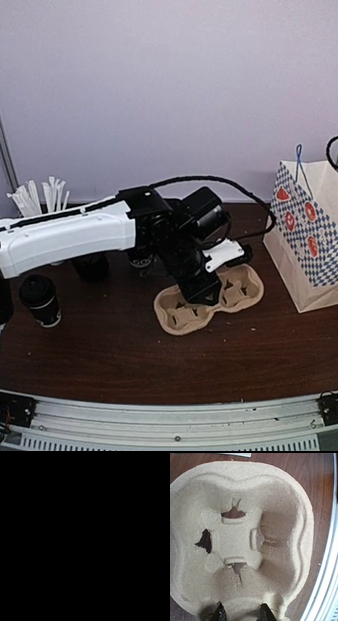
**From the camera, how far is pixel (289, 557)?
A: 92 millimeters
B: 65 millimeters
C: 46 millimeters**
A

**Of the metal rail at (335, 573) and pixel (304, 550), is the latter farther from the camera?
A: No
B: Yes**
A

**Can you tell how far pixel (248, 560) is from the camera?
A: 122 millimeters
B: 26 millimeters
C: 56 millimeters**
A

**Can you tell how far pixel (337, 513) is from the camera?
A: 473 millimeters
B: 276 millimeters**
B

